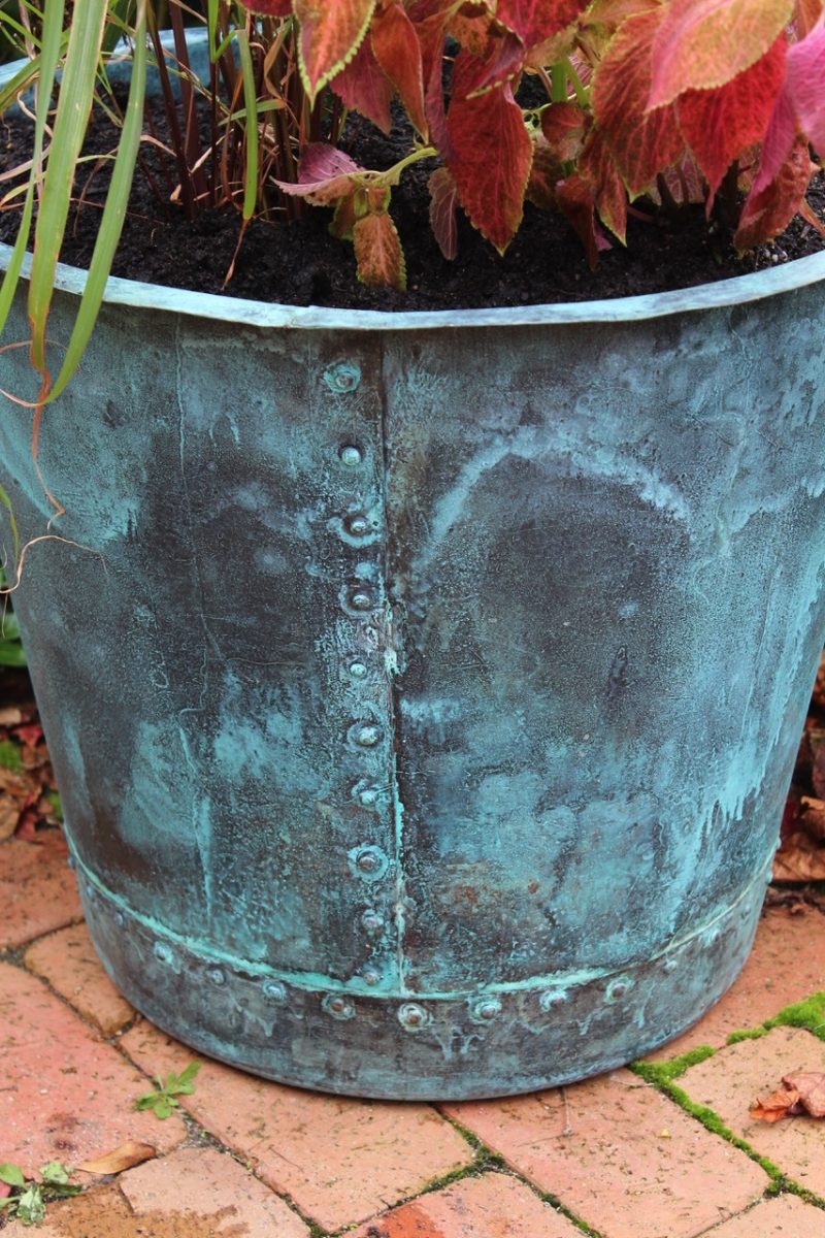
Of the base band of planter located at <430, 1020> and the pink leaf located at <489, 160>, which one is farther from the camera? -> base band of planter
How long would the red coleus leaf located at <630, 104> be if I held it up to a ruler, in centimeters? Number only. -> 9.7
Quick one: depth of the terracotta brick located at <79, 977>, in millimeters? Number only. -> 1734
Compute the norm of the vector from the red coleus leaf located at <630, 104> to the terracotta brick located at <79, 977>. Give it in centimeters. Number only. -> 84.0
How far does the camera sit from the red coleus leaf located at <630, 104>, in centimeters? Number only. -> 124.8
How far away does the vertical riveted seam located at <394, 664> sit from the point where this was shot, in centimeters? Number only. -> 137.5
